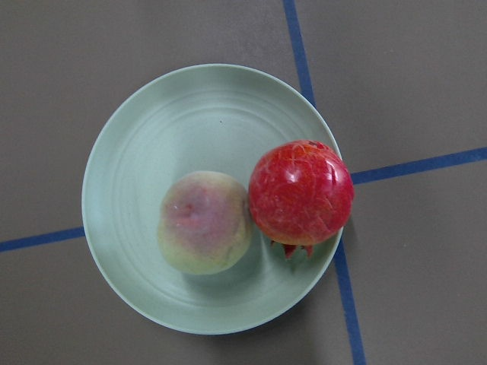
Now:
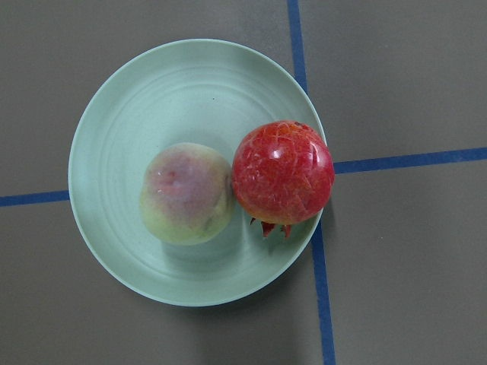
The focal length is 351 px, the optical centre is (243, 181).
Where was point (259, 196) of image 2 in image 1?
[279, 221]
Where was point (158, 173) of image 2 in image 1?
[175, 207]
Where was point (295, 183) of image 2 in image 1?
[316, 205]
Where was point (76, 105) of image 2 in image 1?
[83, 139]
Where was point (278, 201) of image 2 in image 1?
[300, 225]
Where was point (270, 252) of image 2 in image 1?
[293, 271]
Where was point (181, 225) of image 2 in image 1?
[203, 257]
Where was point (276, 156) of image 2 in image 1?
[294, 180]
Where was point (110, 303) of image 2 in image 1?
[136, 336]
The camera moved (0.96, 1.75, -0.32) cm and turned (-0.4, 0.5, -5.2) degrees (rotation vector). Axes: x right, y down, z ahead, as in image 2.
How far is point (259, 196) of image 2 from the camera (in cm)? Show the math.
Same point in image 1: (279, 221)
Lens distortion: small
With the camera's turn undone = (279, 221) rotated by (0.4, -0.5, 5.2) degrees = (272, 221)
Parallax in y = 221 - 196 = 25 px
Pixels from centre = 221 - 181 = 40 px
Depth = (focal length · move down - pixels from centre · move ahead) / parallax = (351 · 1.75 - 40 · (-0.32)) / 25 = (614.25 - (-12.8)) / 25 = 627.05 / 25 = 25.1 cm
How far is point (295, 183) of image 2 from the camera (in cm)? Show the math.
Same point in image 1: (316, 205)
Lens distortion: small
With the camera's turn undone = (316, 205) rotated by (0.4, -0.5, 5.2) degrees = (310, 209)
Parallax in y = 209 - 183 = 26 px
Pixels from centre = 209 - 181 = 28 px
Depth = (focal length · move down - pixels from centre · move ahead) / parallax = (351 · 1.75 - 28 · (-0.32)) / 26 = (614.25 - (-8.96)) / 26 = 623.21 / 26 = 24.0 cm
